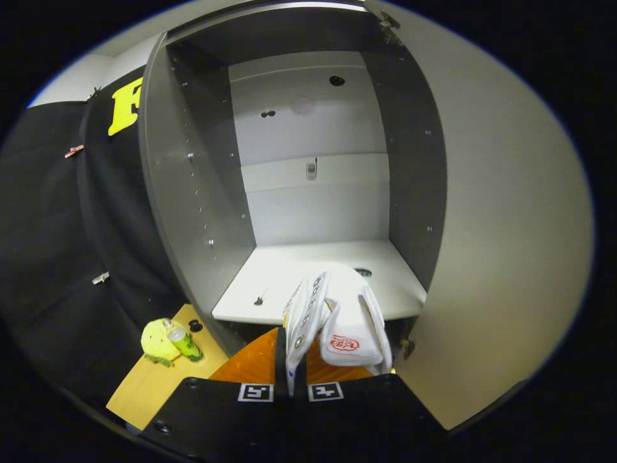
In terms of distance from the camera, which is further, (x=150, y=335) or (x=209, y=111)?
(x=150, y=335)

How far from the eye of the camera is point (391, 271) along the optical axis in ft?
1.146

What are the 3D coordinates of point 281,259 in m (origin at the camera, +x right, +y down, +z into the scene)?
(-0.059, 0.069, 0.448)

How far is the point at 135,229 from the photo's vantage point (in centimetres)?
58.1

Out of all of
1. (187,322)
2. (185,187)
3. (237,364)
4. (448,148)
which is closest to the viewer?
(237,364)

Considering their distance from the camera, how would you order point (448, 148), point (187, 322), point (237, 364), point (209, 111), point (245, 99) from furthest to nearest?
point (187, 322) > point (245, 99) > point (209, 111) > point (448, 148) > point (237, 364)

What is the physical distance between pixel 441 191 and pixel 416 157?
9.3 cm

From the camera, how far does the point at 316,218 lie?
0.506 metres

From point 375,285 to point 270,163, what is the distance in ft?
1.204

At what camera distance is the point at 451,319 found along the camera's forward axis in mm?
180

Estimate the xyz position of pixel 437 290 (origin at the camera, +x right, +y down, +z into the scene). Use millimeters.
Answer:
(168, 84, 225)

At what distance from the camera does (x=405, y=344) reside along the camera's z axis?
0.294 metres

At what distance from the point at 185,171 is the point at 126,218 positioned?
1.934 ft

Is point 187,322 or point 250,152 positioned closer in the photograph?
point 250,152

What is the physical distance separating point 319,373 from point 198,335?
681 mm

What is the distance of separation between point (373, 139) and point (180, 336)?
2.348 feet

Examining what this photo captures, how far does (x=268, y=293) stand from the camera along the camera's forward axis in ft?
1.094

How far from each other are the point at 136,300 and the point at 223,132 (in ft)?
2.829

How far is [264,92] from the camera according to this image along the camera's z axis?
38.3 centimetres

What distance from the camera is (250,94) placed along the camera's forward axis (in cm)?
38.5

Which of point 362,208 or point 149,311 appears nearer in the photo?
point 362,208

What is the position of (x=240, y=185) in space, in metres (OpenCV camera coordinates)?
(-0.152, -0.120, 0.445)

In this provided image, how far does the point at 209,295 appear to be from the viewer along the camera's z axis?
0.918 feet
